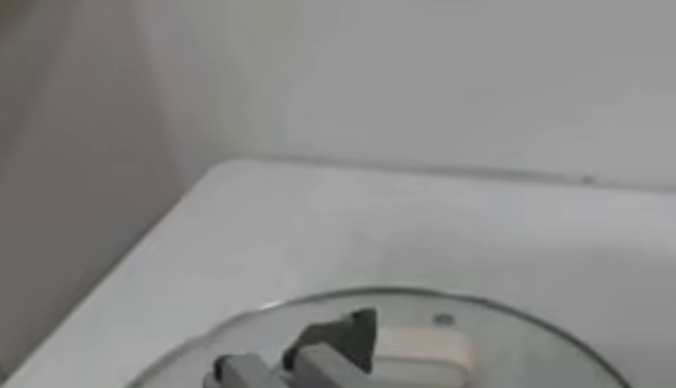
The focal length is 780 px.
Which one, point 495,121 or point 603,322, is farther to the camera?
point 495,121

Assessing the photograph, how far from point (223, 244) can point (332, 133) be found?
6.47 inches

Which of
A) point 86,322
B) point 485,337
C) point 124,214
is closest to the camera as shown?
point 485,337

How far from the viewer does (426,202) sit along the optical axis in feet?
2.104

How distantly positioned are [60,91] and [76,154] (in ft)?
0.202

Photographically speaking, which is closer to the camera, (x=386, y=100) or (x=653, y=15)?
(x=653, y=15)

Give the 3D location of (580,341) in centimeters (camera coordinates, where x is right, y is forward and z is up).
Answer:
(14.4, 45.2, -8.8)

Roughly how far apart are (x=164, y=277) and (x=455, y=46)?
0.291 m

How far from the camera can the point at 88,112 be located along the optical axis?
2.476 feet

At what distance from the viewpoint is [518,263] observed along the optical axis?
0.549 meters

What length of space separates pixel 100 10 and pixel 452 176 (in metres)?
0.335

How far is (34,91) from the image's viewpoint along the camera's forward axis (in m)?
0.758

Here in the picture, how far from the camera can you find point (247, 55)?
2.285 feet

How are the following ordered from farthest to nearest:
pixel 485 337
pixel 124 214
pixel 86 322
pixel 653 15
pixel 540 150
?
pixel 124 214, pixel 540 150, pixel 653 15, pixel 86 322, pixel 485 337

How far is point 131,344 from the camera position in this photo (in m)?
0.491

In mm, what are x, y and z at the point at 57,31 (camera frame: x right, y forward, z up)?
(-239, 729, 143)

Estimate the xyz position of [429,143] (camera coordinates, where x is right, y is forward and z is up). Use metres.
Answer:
(0.082, 0.688, 0.045)

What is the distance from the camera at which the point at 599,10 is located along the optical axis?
60.4 cm

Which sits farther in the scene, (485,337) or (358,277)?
(358,277)

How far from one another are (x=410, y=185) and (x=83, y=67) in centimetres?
31.0

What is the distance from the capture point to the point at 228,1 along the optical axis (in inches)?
26.79

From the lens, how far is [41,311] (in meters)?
0.861

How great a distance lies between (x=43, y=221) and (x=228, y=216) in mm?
268
